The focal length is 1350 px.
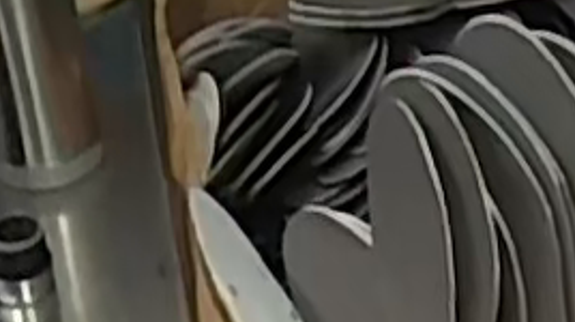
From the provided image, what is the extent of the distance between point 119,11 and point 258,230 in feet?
0.874

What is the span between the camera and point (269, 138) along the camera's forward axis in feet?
2.769

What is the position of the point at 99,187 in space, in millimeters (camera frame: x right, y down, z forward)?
(-113, 16, 826)

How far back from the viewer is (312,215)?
67.9 centimetres

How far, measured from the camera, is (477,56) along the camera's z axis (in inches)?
24.37

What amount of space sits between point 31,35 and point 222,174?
0.144 metres

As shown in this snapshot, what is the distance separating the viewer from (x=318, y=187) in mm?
843

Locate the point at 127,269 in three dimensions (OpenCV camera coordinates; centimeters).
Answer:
(-9.0, 6.1, 77.5)

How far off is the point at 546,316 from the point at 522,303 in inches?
0.54

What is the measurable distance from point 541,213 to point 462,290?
5.1 cm

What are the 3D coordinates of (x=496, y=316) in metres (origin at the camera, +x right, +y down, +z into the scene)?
(0.091, 0.068, 0.585)

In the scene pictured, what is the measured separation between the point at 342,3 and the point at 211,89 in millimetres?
126

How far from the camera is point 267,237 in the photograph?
33.53 inches

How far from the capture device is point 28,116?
0.811 meters

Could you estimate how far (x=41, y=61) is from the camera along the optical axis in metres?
0.800

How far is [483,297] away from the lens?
0.594 m

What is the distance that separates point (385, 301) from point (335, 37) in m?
0.294

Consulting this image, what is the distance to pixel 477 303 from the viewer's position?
1.971 feet
